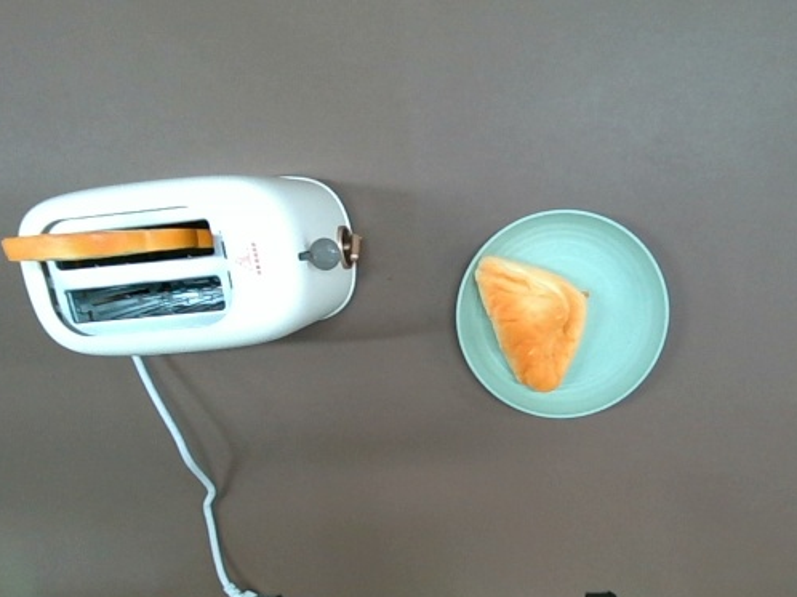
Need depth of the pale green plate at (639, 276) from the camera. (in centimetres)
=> 57.8 centimetres
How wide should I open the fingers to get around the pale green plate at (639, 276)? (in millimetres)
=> 202 millimetres
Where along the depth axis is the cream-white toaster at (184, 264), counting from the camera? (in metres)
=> 0.463 metres
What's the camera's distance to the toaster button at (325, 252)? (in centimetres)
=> 47.3 centimetres
